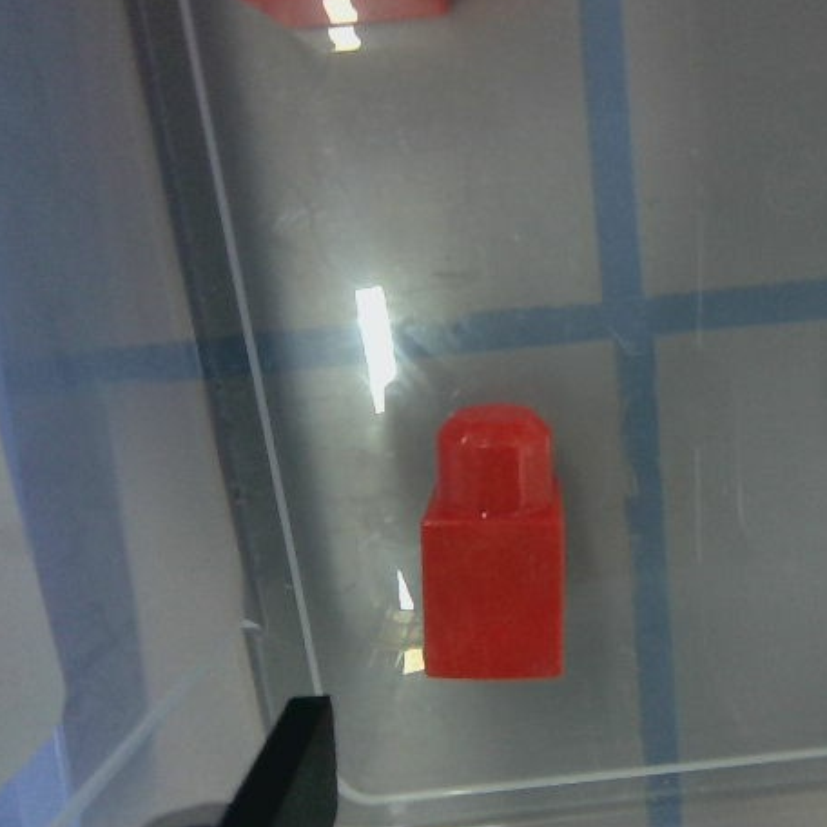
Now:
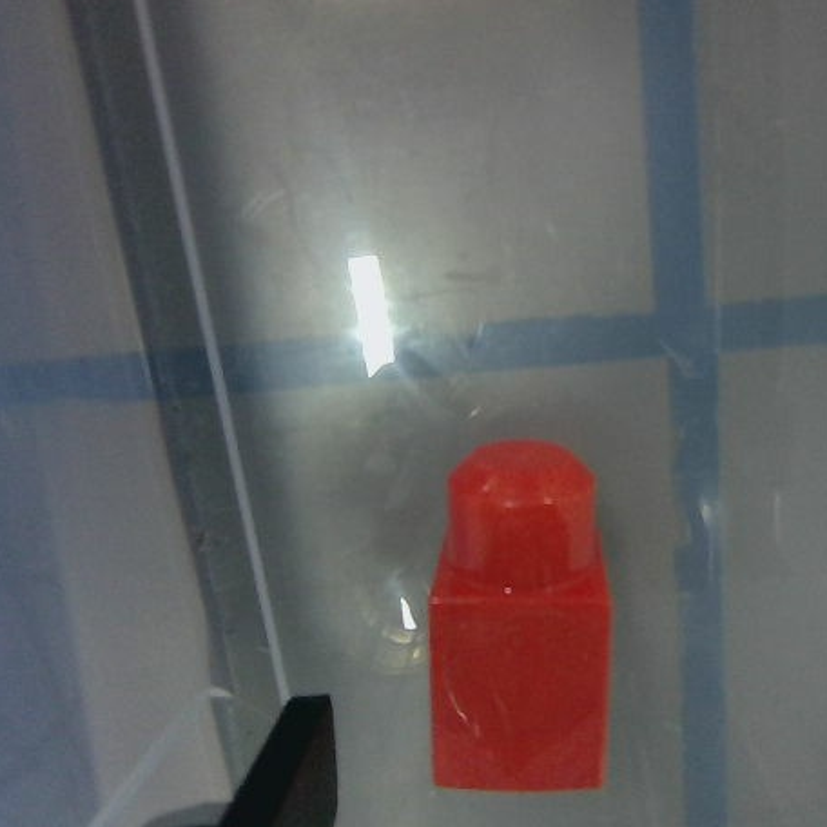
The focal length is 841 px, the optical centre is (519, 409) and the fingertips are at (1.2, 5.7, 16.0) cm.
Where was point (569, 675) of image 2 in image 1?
[531, 581]
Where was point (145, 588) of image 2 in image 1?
[194, 531]
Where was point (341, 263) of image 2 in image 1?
[351, 266]
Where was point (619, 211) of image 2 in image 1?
[571, 222]
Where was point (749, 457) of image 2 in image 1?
[684, 422]
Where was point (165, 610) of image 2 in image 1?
[209, 551]
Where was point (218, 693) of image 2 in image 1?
[249, 625]
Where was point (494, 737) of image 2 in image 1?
[474, 633]
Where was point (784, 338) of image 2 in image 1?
[707, 323]
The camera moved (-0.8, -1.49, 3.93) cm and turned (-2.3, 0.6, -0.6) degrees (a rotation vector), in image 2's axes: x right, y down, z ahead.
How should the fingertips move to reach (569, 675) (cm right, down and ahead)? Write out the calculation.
Match in image 1: (531, 581)
Lens distortion: small
Corrected for the turn = (531, 581) rotated by (2.3, -0.6, 0.6) degrees = (521, 546)
Parallax in y = 546 - 675 = -129 px
Pixels from centre = 546 - 409 = 137 px
Depth = (focal length × move down - pixels from centre × move ahead) / parallax = (841 × (-1.49) - 137 × 3.93) / (-129) = (-1253.09 - 538.41) / (-129) = -1791.5 / (-129) = 13.9 cm
Right of the camera = (x - centre x) × depth / focal length = (569 - 519) × 13.9 / 841 = 0.8 cm
Down from the camera = (y - centre y) × depth / focal length = (675 - 409) × 13.9 / 841 = 4.4 cm
From the fingertips = (right, down, depth) - fingertips = (0.8, 4.4, 13.9) - (1.2, 5.7, 16.0) = (-0.4, -1.3, -2.1) cm
Between the fingers? maybe
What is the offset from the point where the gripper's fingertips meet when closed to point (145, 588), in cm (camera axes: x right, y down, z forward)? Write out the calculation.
Match in image 1: (194, 531)
Lens distortion: small
Corrected for the turn = (194, 531) rotated by (2.3, -0.6, 0.6) degrees = (184, 494)
Parallax in y = 494 - 588 = -94 px
Pixels from centre = 494 - 409 = 85 px
Depth = (focal length × move down - pixels from centre × move ahead) / parallax = (841 × (-1.49) - 85 × 3.93) / (-94) = (-1253.09 - 334.05) / (-94) = -1587.14 / (-94) = 16.9 cm
Right of the camera = (x - centre x) × depth / focal length = (145 - 519) × 16.9 / 841 = -7.5 cm
Down from the camera = (y - centre y) × depth / focal length = (588 - 409) × 16.9 / 841 = 3.6 cm
From the fingertips = (right, down, depth) - fingertips = (-7.5, 3.6, 16.9) - (1.2, 5.7, 16.0) = (-8.7, -2.1, 0.9) cm
Between the fingers? no
